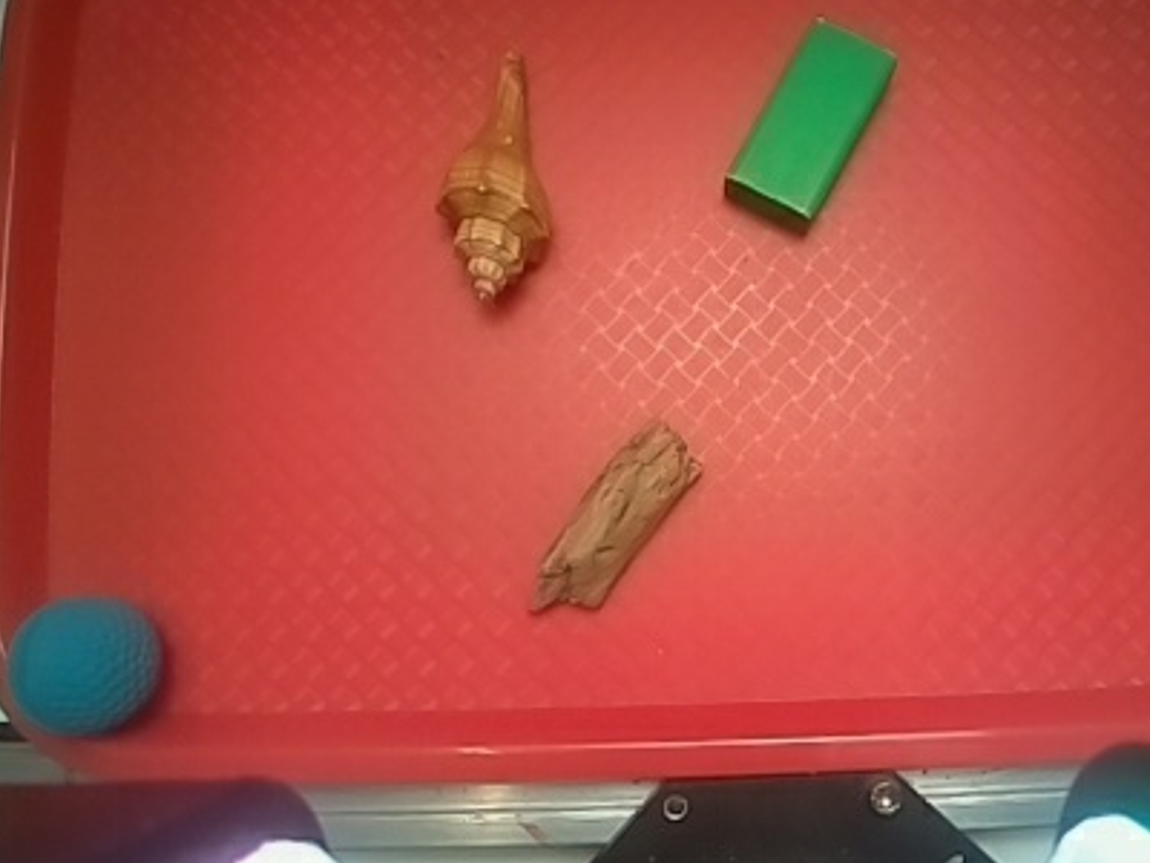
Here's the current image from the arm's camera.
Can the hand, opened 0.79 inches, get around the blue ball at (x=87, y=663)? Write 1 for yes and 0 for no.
0

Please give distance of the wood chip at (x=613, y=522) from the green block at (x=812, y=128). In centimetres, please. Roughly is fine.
13 centimetres

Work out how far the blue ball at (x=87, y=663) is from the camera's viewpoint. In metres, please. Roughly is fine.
0.27 metres

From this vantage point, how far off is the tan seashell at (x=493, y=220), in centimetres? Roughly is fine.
28 centimetres

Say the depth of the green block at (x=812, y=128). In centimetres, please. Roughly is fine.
29 centimetres

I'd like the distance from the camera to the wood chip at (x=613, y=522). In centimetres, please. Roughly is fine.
28 centimetres

